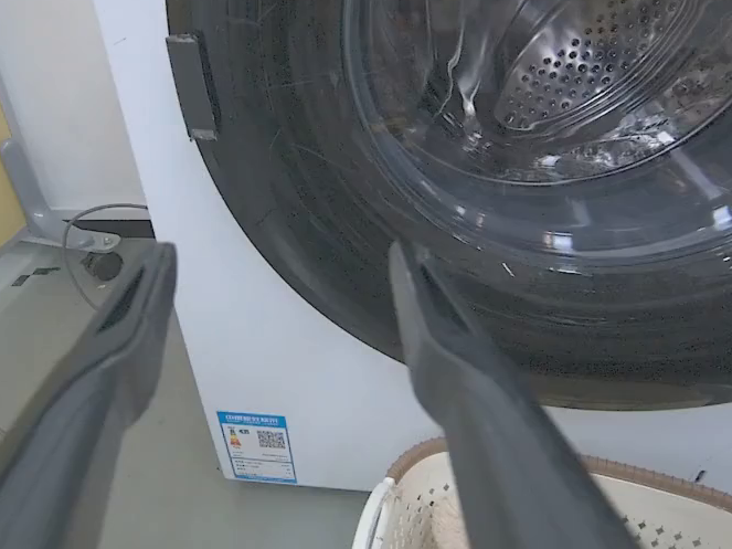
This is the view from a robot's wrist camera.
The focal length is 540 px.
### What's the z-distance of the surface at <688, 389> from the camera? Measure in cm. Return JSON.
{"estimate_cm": 39.4}

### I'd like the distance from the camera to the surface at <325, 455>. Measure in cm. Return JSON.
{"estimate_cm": 54.7}

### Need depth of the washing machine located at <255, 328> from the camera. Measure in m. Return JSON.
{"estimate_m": 0.451}

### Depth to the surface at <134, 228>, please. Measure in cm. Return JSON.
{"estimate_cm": 102.9}

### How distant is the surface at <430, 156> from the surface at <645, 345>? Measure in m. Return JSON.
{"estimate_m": 0.193}

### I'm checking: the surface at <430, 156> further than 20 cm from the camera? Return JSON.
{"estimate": true}

